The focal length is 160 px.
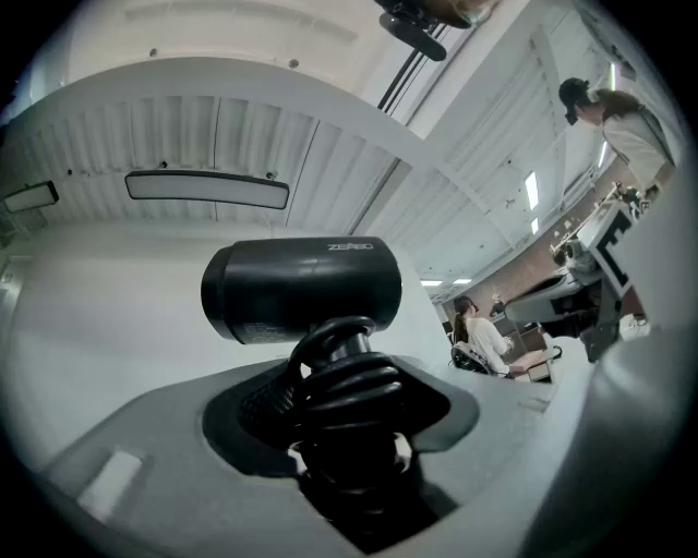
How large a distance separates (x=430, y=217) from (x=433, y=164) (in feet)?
3.84

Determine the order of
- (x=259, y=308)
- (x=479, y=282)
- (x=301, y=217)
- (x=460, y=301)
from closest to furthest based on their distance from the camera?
(x=259, y=308) < (x=460, y=301) < (x=301, y=217) < (x=479, y=282)

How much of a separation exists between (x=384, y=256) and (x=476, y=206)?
3.44 metres

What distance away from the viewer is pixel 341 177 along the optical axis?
4.923 ft

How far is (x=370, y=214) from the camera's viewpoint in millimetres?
1907

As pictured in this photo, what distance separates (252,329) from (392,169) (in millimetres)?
1956

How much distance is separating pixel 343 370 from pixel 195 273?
1.51 metres

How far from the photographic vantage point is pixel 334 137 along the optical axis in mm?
1145

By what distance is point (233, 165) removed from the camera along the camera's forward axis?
41.39 inches

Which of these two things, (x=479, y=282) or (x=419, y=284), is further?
(x=479, y=282)

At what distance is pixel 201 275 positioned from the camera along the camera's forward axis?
3.360ft

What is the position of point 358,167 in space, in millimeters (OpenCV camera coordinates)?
(88, -1100, 1454)

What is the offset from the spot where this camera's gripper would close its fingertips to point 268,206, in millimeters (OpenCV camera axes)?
(-596, -574, 966)

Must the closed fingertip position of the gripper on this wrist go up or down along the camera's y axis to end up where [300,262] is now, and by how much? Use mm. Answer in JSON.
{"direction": "up", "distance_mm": 63}

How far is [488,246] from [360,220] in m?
4.41

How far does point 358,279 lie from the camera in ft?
0.34

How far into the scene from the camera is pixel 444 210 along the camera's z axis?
2.34 metres

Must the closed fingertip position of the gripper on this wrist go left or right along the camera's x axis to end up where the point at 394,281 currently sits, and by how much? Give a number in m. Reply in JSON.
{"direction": "right", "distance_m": 0.023}

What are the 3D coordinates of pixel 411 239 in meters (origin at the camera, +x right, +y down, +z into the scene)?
(1.102, -0.682, 2.766)

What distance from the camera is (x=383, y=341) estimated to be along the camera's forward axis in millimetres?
1483

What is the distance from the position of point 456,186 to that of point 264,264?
2775mm

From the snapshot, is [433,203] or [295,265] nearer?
[295,265]

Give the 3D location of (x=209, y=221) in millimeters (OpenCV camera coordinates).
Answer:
(-1398, -561, 1309)

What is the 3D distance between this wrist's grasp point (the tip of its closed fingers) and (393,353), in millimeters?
1553

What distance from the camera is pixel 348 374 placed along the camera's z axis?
0.286ft

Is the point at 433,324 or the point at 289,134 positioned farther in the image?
the point at 433,324

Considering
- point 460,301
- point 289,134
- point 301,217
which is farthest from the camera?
point 301,217
